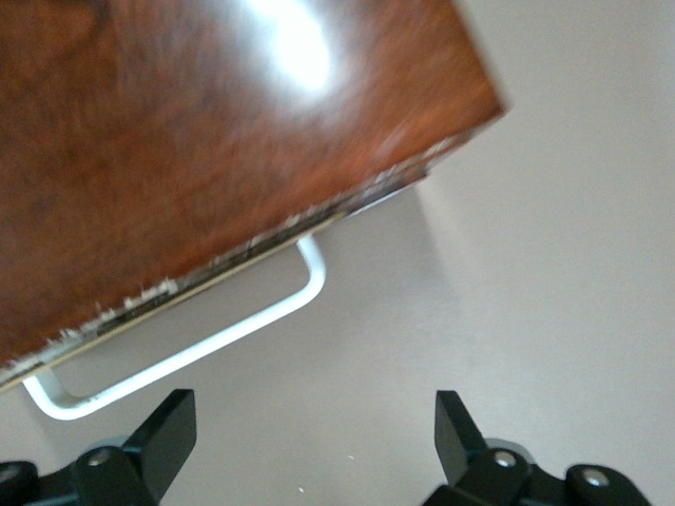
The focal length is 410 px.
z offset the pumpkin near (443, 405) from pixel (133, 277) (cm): not found
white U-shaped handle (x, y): (210, 347)
